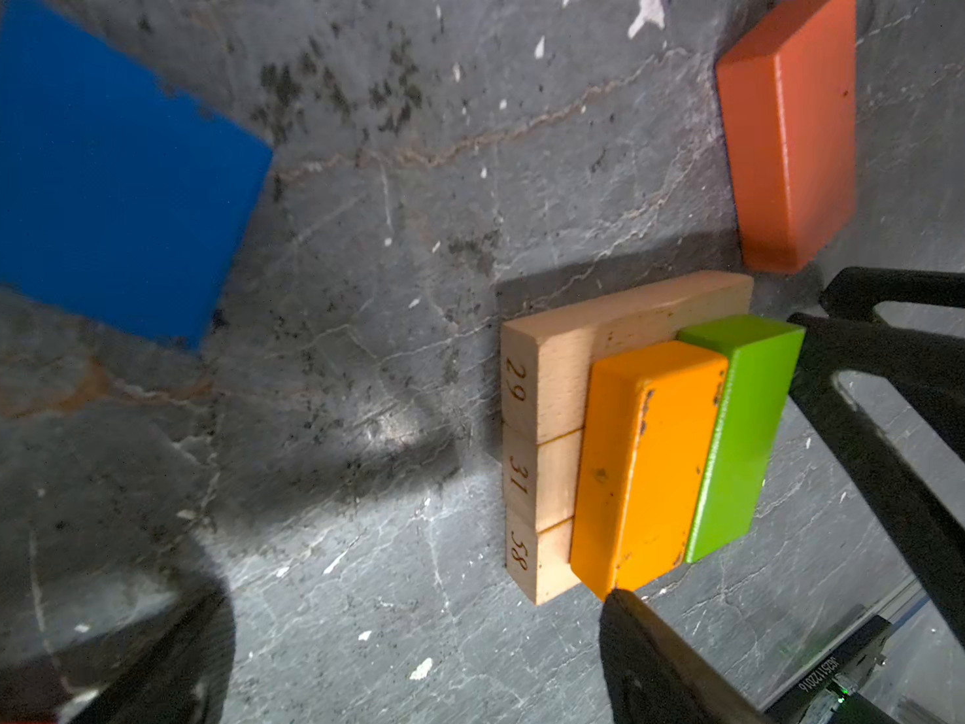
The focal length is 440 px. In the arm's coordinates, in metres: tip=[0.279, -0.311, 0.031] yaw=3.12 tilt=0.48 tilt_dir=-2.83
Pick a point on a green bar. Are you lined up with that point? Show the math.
Green bar: pixel (757, 341)
Where the gripper would land: (381, 564)
Offset right in the image ≈ 0.082 m
Offset up in the image ≈ 0.052 m
Image right, in the arm's axes = (cos(yaw), sin(yaw)) = (cos(3.12), sin(3.12)) = (-1.000, 0.022)
Image up, in the arm's axes = (-sin(yaw), cos(yaw)) = (-0.022, -1.000)
Move = offset right × image right + offset up × image up = 0.082 × (-1.000, 0.022) + 0.052 × (-0.022, -1.000) = (-0.083, -0.050) m
Goal = tip + move = (0.279, -0.311) + (-0.083, -0.050) = (0.196, -0.361) m
Length of the move = √((-0.083)² + (-0.050)²) = 0.097 m
Lined up (within 0.02 m)? 0.097 ≥ 0.02, so no
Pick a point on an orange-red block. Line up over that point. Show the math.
Orange-red block: pixel (788, 72)
Where the gripper would land: (381, 564)
Offset right in the image ≈ 0.096 m
Offset up in the image ≈ 0.107 m
Image right, in the arm's axes = (cos(yaw), sin(yaw)) = (cos(3.12), sin(3.12)) = (-1.000, 0.022)
Image up, in the arm's axes = (-sin(yaw), cos(yaw)) = (-0.022, -1.000)
Move = offset right × image right + offset up × image up = 0.096 × (-1.000, 0.022) + 0.107 × (-0.022, -1.000) = (-0.098, -0.105) m
Goal = tip + move = (0.279, -0.311) + (-0.098, -0.105) = (0.181, -0.416) m
Length of the move = √((-0.098)² + (-0.105)²) = 0.144 m
Lined up before moving (within 0.02 m)? 0.144 ≥ 0.02, so no
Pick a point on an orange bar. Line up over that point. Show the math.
Orange bar: pixel (652, 404)
Where the gripper would land: (381, 564)
Offset right in the image ≈ 0.050 m
Offset up in the image ≈ 0.042 m
Image right, in the arm's axes = (cos(yaw), sin(yaw)) = (cos(3.12), sin(3.12)) = (-1.000, 0.022)
Image up, in the arm's axes = (-sin(yaw), cos(yaw)) = (-0.022, -1.000)
Move = offset right × image right + offset up × image up = 0.050 × (-1.000, 0.022) + 0.042 × (-0.022, -1.000) = (-0.051, -0.041) m
Goal = tip + move = (0.279, -0.311) + (-0.051, -0.041) = (0.228, -0.352) m
Length of the move = √((-0.051)² + (-0.041)²) = 0.065 m
Lined up before moving (within 0.02 m)? 0.065 ≥ 0.02, so no
